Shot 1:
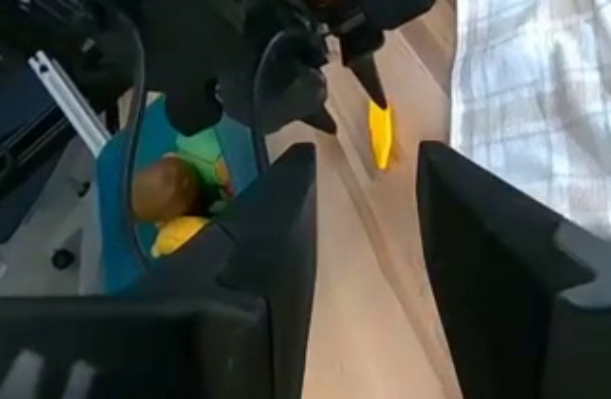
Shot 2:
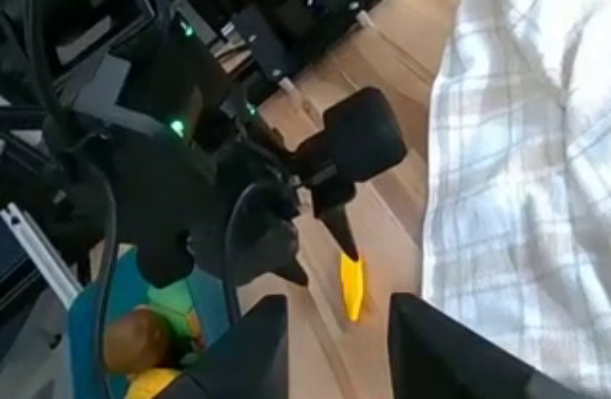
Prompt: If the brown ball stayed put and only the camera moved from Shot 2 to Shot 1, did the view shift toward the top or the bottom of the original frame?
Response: the bottom

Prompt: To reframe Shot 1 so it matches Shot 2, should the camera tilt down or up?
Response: up

